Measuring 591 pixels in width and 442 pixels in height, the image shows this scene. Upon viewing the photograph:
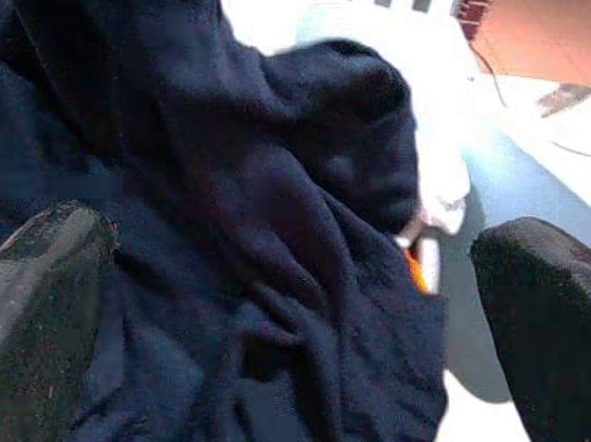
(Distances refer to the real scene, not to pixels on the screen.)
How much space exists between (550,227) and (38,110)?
21.7cm

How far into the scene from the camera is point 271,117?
0.234m

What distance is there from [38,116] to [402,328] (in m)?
0.195

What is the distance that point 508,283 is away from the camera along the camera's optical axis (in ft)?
0.306

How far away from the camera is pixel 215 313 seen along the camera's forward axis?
0.818 ft

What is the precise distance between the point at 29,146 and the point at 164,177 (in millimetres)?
61

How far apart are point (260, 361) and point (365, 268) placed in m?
0.075

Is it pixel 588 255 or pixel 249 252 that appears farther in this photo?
pixel 249 252

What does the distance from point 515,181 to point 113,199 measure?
242 millimetres

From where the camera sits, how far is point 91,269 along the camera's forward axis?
0.086m

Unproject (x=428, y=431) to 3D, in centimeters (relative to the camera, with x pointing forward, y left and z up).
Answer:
(25.8, -6.0, -9.6)

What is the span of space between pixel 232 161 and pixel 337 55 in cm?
7.1

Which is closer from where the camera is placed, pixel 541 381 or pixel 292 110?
pixel 541 381

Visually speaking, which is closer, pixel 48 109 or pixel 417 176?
pixel 48 109

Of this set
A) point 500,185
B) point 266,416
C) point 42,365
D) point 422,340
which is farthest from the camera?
point 500,185

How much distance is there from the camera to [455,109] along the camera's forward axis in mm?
377

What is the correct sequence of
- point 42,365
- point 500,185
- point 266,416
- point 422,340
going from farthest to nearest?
point 500,185 > point 422,340 > point 266,416 > point 42,365

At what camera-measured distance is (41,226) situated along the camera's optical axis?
8.1 cm

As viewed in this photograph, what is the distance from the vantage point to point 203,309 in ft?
0.816

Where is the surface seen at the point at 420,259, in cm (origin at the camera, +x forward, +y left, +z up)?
(35.0, -7.6, -2.4)

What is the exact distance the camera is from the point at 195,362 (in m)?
0.245

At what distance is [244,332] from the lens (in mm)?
231

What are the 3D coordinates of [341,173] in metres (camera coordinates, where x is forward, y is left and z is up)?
(0.270, -0.021, 0.023)
